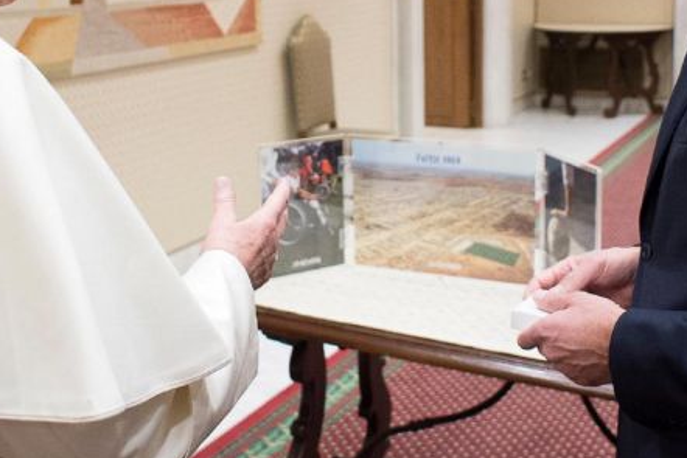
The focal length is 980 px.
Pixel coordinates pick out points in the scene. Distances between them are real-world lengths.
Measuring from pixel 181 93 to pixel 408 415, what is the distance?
191 centimetres

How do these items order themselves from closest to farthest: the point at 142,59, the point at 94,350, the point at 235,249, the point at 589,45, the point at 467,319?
1. the point at 94,350
2. the point at 235,249
3. the point at 467,319
4. the point at 142,59
5. the point at 589,45

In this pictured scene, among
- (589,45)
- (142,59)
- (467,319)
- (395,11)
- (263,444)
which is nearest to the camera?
(467,319)

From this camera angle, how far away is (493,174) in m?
2.22

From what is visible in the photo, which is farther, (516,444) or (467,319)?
(516,444)

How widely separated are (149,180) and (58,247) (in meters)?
3.56

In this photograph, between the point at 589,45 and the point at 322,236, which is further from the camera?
the point at 589,45

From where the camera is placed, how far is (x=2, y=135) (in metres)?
0.90

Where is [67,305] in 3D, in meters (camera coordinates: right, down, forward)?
(-0.26, 0.07, 0.92)

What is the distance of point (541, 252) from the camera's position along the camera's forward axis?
86.9 inches

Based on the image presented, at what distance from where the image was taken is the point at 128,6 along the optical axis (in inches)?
162

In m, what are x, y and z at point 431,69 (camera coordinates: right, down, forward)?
(0.80, -1.48, 9.05)

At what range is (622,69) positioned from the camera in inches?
378

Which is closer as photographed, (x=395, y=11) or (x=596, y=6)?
(x=395, y=11)

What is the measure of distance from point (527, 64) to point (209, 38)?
5762 millimetres

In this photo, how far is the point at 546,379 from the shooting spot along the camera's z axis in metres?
1.92

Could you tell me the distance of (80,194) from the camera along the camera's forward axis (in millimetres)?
991

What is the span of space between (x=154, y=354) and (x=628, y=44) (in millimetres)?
9018

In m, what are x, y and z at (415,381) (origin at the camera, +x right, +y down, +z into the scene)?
(0.26, 0.56, 3.82)

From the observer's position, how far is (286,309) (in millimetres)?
2160

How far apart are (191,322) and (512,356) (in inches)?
41.7

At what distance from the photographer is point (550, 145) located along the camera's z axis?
8056 millimetres

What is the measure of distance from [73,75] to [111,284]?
3.08 metres
